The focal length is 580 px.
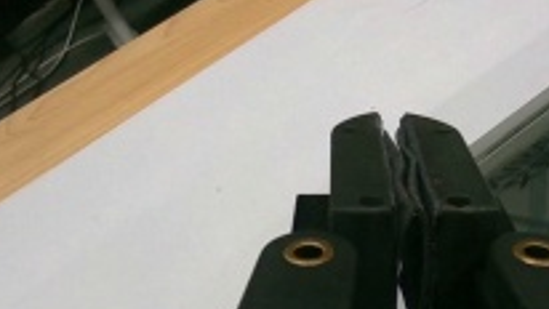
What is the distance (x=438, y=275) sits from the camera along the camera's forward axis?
0.082 m

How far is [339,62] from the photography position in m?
0.269

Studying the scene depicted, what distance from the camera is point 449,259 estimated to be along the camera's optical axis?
8.1 centimetres

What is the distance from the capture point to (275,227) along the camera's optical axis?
0.709 ft

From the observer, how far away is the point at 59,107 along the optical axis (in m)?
0.354

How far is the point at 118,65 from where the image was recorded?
0.367m

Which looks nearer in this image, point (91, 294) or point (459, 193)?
point (459, 193)

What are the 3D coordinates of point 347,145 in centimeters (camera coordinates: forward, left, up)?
(10.3, -1.3, 0.2)

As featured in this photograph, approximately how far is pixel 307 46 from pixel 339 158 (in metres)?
0.193

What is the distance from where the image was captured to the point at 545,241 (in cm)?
7.6

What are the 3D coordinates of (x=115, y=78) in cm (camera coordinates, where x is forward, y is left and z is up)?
(35.7, 9.1, 4.4)

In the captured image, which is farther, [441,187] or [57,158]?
[57,158]

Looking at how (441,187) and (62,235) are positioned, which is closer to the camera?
(441,187)

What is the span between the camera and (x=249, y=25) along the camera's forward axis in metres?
0.354

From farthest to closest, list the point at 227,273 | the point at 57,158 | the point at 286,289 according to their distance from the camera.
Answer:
1. the point at 57,158
2. the point at 227,273
3. the point at 286,289

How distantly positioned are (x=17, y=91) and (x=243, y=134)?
160.5cm

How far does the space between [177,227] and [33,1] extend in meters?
1.912

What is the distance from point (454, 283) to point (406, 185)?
0.063 ft

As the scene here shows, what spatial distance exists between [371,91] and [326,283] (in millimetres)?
187

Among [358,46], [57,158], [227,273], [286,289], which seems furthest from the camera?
[57,158]

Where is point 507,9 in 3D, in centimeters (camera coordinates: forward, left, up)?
(25.8, -10.7, 6.7)

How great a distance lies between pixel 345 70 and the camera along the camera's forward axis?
0.264 meters

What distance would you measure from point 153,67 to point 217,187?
13.8cm
